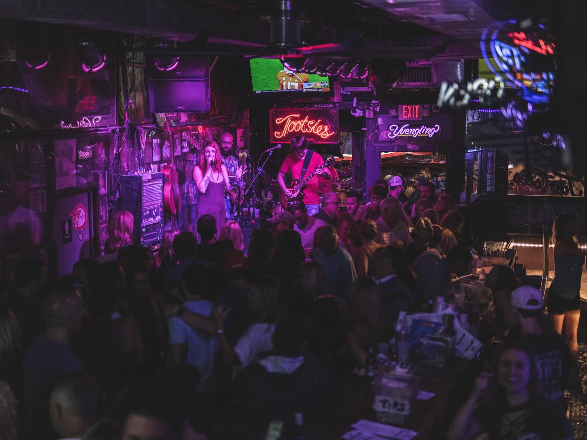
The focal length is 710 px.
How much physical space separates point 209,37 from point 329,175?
5867mm

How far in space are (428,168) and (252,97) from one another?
5725mm

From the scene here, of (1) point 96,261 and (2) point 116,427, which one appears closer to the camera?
(2) point 116,427

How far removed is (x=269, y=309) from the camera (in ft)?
13.9

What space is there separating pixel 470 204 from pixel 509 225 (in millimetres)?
1084

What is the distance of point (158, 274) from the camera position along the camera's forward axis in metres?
5.77

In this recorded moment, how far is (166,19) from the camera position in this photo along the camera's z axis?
5.70 metres

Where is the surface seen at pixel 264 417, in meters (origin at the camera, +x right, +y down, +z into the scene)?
(-0.14, 0.94, 3.37)

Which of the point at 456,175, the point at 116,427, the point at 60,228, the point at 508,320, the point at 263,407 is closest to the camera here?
the point at 116,427

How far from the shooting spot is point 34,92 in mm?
6589

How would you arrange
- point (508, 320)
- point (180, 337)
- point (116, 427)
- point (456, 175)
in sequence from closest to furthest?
point (116, 427)
point (180, 337)
point (508, 320)
point (456, 175)

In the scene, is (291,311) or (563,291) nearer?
(291,311)

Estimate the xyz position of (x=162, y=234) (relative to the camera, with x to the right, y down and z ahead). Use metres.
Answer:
(-1.59, 0.18, 8.65)

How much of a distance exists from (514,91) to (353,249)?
6.64 m

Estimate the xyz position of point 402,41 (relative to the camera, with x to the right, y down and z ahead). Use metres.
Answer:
(1.36, -2.22, 8.87)

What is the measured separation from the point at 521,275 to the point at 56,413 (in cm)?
594

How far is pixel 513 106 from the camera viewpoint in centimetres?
648

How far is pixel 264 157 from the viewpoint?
13375 millimetres

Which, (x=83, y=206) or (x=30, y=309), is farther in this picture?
(x=83, y=206)

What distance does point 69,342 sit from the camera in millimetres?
3818

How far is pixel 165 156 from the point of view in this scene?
9.70 meters

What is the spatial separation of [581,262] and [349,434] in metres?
4.12

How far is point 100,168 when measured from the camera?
26.4ft
